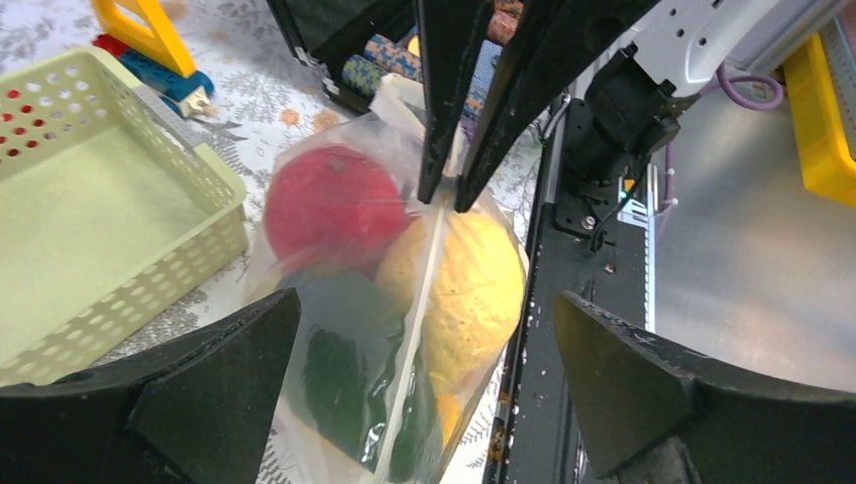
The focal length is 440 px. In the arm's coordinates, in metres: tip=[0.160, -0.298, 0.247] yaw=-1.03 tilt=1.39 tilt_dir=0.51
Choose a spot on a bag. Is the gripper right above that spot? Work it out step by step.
Bag: pixel (402, 267)
Going straight down, the gripper lands at: (418, 313)
Error right in the image: about -0.007 m
Error up in the image: about 0.018 m
Image right, in the arm's axes = (cos(yaw), sin(yaw)) = (cos(-1.03), sin(-1.03)) = (0.515, -0.857)
Image up, in the arm's axes = (-sin(yaw), cos(yaw)) = (0.857, 0.515)
Move = error right * image right + error up * image up = -0.007 * (0.515, -0.857) + 0.018 * (0.857, 0.515) = (0.012, 0.015) m
Target = tip + move = (0.160, -0.298) + (0.012, 0.015) = (0.172, -0.283) m
Length of the move = sqrt(0.012^2 + 0.015^2) = 0.019 m
Lined up (within 0.02 m)? 0.019 < 0.02, so yes
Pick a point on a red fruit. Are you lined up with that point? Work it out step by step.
Red fruit: pixel (334, 207)
Going straight down, the gripper lands at: (418, 313)
Error right in the image: about -0.035 m
Error up in the image: about 0.048 m
Image right, in the arm's axes = (cos(yaw), sin(yaw)) = (cos(-1.03), sin(-1.03)) = (0.515, -0.857)
Image up, in the arm's axes = (-sin(yaw), cos(yaw)) = (0.857, 0.515)
Move = error right * image right + error up * image up = -0.035 * (0.515, -0.857) + 0.048 * (0.857, 0.515) = (0.023, 0.055) m
Target = tip + move = (0.160, -0.298) + (0.023, 0.055) = (0.183, -0.243) m
Length of the move = sqrt(0.023^2 + 0.055^2) = 0.060 m
Lined up (within 0.02 m)? 0.060 >= 0.02, so no
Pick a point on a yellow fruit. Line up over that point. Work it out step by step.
Yellow fruit: pixel (476, 289)
Going straight down, the gripper lands at: (418, 313)
Error right in the image: about 0.025 m
Error up in the image: about 0.015 m
Image right, in the arm's axes = (cos(yaw), sin(yaw)) = (cos(-1.03), sin(-1.03)) = (0.515, -0.857)
Image up, in the arm's axes = (-sin(yaw), cos(yaw)) = (0.857, 0.515)
Move = error right * image right + error up * image up = 0.025 * (0.515, -0.857) + 0.015 * (0.857, 0.515) = (0.026, -0.014) m
Target = tip + move = (0.160, -0.298) + (0.026, -0.014) = (0.186, -0.312) m
Length of the move = sqrt(0.026^2 + (-0.014)^2) = 0.030 m
Lined up to begin with (within 0.02 m)? 0.030 >= 0.02, so no
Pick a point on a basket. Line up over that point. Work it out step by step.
Basket: pixel (123, 231)
Going straight down, the gripper lands at: (418, 313)
Error right in the image: about -0.231 m
Error up in the image: about 0.139 m
Image right, in the arm's axes = (cos(yaw), sin(yaw)) = (cos(-1.03), sin(-1.03)) = (0.515, -0.857)
Image up, in the arm's axes = (-sin(yaw), cos(yaw)) = (0.857, 0.515)
Move = error right * image right + error up * image up = -0.231 * (0.515, -0.857) + 0.139 * (0.857, 0.515) = (0.000, 0.270) m
Target = tip + move = (0.160, -0.298) + (0.000, 0.270) = (0.160, -0.028) m
Length of the move = sqrt(0.000^2 + 0.270^2) = 0.270 m
Lined up to begin with (within 0.02 m)? 0.270 >= 0.02, so no
